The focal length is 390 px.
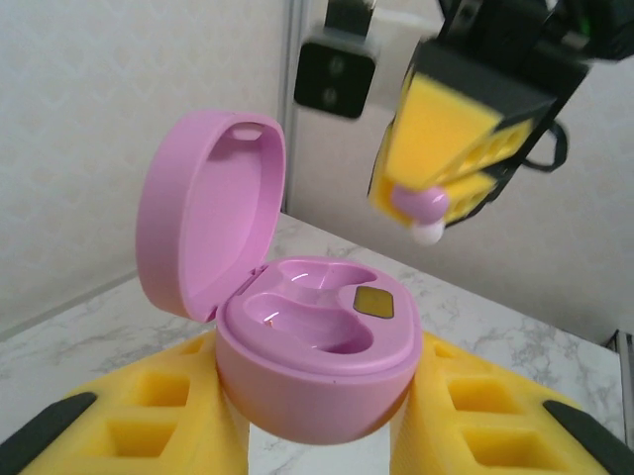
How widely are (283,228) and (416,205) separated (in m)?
0.722

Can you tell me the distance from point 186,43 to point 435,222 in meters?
0.600

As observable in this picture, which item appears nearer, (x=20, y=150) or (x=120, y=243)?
(x=20, y=150)

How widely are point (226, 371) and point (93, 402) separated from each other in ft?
0.069

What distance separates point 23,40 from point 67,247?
0.906 ft

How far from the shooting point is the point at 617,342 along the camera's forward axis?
0.643 m

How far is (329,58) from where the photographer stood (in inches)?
7.84

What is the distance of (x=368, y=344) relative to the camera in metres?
0.070

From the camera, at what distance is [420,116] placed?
0.134 meters

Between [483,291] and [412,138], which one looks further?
[483,291]

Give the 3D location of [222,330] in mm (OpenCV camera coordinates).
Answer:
(-17, 17, 71)

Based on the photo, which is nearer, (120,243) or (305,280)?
(305,280)

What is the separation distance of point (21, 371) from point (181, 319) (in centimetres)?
19.6

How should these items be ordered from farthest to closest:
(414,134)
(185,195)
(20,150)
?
(20,150)
(414,134)
(185,195)

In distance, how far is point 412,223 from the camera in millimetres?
146

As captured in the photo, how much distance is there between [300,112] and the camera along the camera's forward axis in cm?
87.1

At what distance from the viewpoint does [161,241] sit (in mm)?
64

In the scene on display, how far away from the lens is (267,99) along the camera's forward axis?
820 mm

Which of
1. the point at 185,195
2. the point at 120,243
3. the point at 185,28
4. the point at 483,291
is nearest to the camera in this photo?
the point at 185,195

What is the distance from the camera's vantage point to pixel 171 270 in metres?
0.067

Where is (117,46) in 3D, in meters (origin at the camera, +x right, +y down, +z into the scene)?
(-0.263, -0.256, 0.515)

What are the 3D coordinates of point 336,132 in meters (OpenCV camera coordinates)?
(0.048, -0.227, 0.838)

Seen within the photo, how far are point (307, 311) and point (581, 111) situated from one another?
68.2 centimetres
